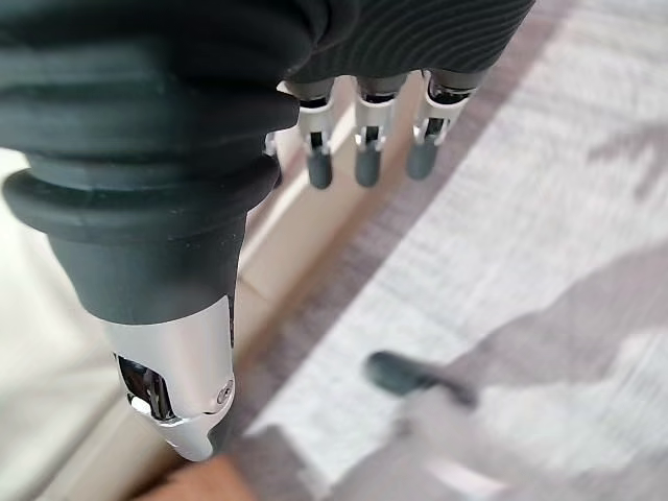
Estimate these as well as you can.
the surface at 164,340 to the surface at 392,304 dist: 58.0cm
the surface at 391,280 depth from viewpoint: 63.3cm
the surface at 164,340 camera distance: 7.0cm
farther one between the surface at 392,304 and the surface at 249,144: The surface at 392,304
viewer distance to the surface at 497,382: 53.4cm
